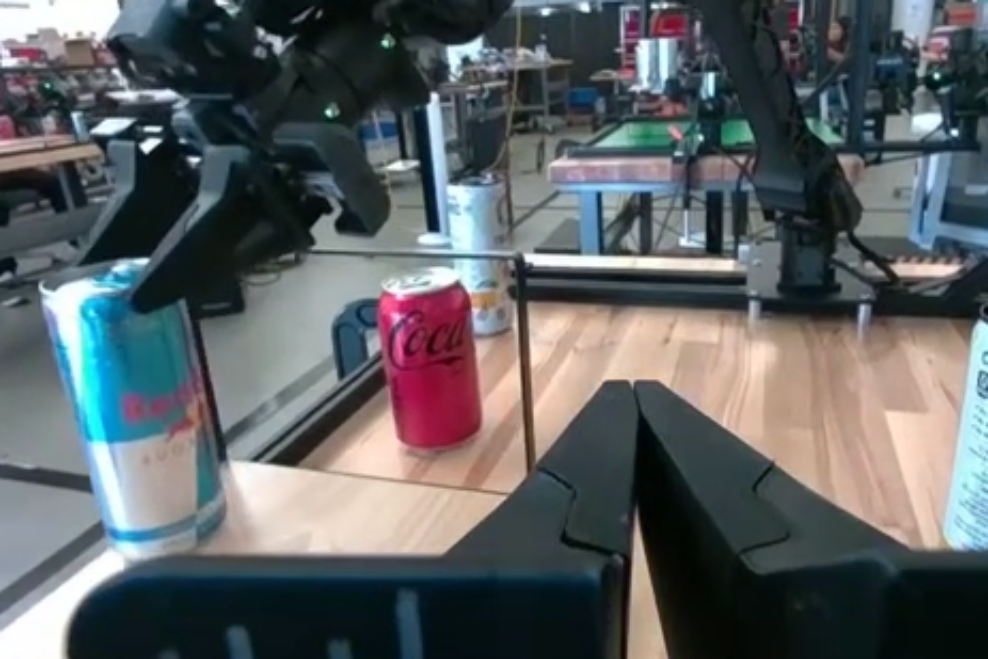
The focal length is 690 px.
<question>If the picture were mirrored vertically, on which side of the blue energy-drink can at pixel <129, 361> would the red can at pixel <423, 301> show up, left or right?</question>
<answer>right</answer>
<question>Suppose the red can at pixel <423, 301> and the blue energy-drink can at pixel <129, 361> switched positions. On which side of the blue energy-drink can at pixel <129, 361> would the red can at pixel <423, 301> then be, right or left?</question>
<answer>left</answer>
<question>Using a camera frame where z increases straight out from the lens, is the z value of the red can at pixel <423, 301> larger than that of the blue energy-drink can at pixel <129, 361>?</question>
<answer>yes</answer>
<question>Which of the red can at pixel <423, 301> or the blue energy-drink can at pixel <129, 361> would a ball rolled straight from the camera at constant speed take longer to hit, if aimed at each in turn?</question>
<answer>the red can</answer>
